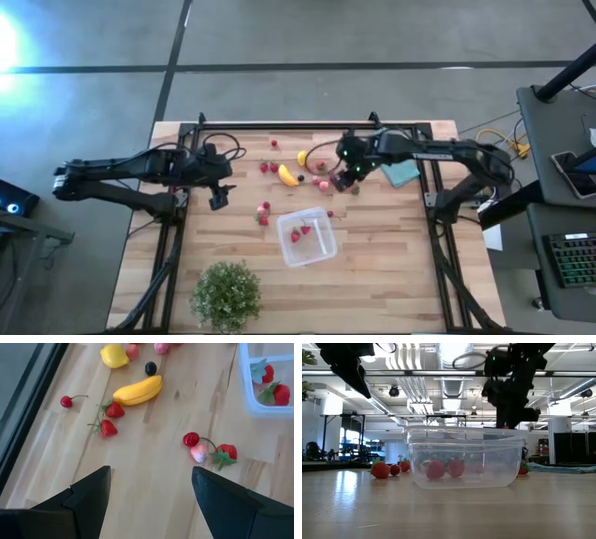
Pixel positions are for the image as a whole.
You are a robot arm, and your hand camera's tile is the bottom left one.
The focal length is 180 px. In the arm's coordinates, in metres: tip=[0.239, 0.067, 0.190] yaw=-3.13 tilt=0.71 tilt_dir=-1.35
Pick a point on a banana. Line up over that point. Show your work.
Banana: at (138, 390)
Where the gripper would land: (163, 493)
Error right in the picture: about -0.033 m
Error up in the picture: about 0.172 m
Picture right, in the arm's axes = (cos(yaw), sin(yaw)) = (cos(-3.13), sin(-3.13)) = (-1.000, -0.012)
Picture up, in the arm's axes = (-sin(yaw), cos(yaw)) = (0.012, -1.000)
Move = error right * picture right + error up * picture up = -0.033 * (-1.000, -0.012) + 0.172 * (0.012, -1.000) = (0.035, -0.172) m
Target = tip + move = (0.239, 0.067) + (0.035, -0.172) = (0.274, -0.105) m
Distance to move = sqrt(0.035^2 + (-0.172)^2) = 0.176 m
Lined up already (within 0.02 m)? 0.176 >= 0.02, so no
